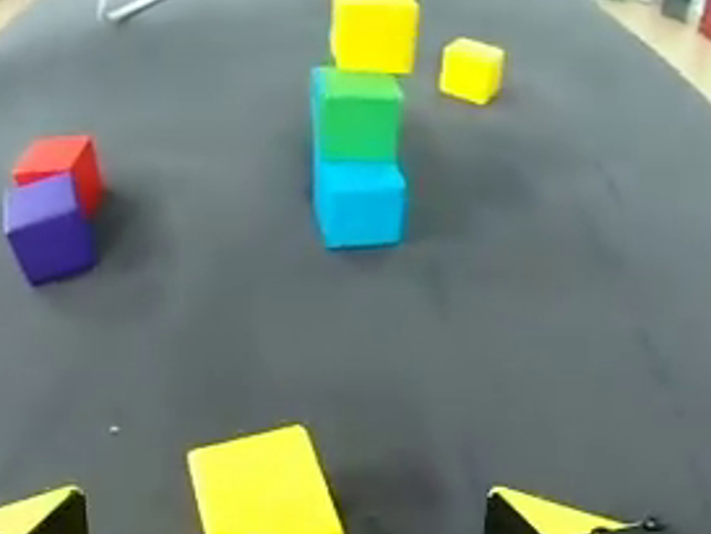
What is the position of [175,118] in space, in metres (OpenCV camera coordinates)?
(-0.102, -0.087, 0.299)

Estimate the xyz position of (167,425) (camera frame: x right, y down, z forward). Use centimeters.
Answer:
(-5.8, 4.9, 16.0)

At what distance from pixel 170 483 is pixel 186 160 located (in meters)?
0.17

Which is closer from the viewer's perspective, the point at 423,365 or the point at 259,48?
the point at 423,365

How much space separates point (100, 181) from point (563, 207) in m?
0.23

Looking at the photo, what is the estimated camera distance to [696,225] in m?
0.26

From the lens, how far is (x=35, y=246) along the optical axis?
0.613 feet

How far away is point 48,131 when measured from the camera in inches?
11.41

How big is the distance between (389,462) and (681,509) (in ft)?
0.33

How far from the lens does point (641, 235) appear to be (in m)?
0.25

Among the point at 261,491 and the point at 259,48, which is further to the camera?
the point at 259,48

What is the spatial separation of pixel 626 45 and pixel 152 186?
46.8 centimetres

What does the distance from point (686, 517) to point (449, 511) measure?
0.08 metres

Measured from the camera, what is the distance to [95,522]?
13.3cm

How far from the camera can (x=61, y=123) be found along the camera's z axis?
296 millimetres

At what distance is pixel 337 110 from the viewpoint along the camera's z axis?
0.20 metres

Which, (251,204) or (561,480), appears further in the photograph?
(251,204)

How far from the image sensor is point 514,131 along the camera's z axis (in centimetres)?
30.9

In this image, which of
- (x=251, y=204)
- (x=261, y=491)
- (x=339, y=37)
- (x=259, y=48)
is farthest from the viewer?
(x=259, y=48)

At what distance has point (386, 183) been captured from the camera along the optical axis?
210 mm

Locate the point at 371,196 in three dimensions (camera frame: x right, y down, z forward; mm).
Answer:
(6, -27, 209)

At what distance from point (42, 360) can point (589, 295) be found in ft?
0.70

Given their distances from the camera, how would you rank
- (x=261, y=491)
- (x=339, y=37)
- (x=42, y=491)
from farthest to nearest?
(x=339, y=37) > (x=42, y=491) > (x=261, y=491)
